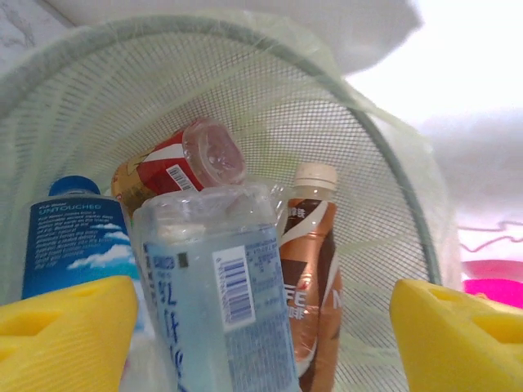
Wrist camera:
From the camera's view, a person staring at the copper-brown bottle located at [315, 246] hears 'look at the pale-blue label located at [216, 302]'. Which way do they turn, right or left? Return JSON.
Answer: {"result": "left"}
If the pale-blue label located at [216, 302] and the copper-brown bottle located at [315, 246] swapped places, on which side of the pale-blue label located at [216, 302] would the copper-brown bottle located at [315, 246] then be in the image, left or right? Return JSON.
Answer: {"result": "left"}
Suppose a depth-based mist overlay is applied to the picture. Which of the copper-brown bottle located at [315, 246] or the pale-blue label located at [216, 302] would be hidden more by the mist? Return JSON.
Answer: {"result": "the copper-brown bottle"}
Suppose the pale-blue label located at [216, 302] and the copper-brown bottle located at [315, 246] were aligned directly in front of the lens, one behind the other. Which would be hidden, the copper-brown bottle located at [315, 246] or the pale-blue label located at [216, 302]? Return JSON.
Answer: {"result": "the copper-brown bottle"}
